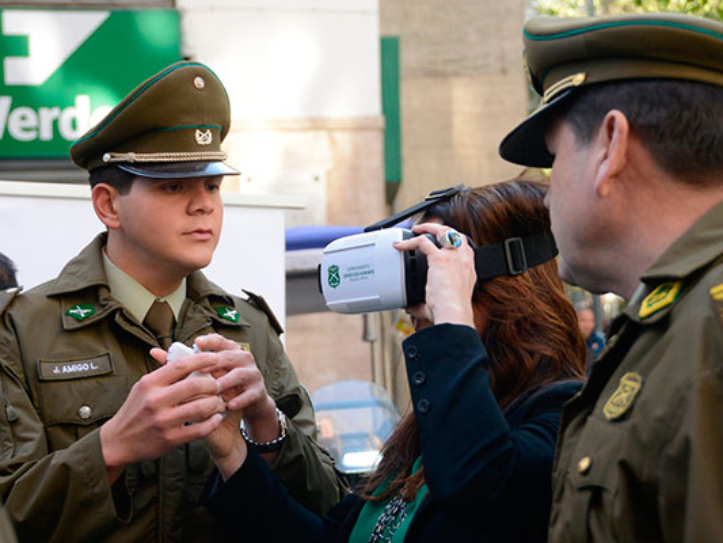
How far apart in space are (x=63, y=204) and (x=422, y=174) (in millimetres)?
8910

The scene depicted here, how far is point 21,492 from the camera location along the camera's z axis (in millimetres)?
2082

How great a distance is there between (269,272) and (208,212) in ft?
4.98

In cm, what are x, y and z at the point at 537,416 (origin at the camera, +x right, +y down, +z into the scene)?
(35, 29, 204)

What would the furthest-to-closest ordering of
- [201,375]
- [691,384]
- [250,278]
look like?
[250,278], [201,375], [691,384]

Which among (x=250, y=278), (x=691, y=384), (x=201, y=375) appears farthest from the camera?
(x=250, y=278)

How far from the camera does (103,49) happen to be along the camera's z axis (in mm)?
8282

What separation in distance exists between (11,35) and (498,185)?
696 centimetres

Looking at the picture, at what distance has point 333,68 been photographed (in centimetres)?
869

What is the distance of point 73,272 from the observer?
2.48 m

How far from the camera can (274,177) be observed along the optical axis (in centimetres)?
875

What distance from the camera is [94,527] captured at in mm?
2124

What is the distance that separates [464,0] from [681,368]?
37.8 feet

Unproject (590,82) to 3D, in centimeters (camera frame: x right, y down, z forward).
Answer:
(37, -30, 163)

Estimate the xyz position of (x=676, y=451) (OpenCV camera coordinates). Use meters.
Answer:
(0.41, 0.23, 1.30)

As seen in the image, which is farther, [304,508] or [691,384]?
[304,508]

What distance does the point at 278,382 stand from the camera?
8.68ft

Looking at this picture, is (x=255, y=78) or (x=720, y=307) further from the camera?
(x=255, y=78)

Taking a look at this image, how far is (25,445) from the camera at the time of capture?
2157 mm

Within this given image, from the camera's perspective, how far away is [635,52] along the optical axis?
158 cm

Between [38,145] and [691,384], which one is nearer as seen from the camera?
[691,384]

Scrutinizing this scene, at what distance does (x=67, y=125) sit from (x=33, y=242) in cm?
479

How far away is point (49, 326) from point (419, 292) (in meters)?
0.88
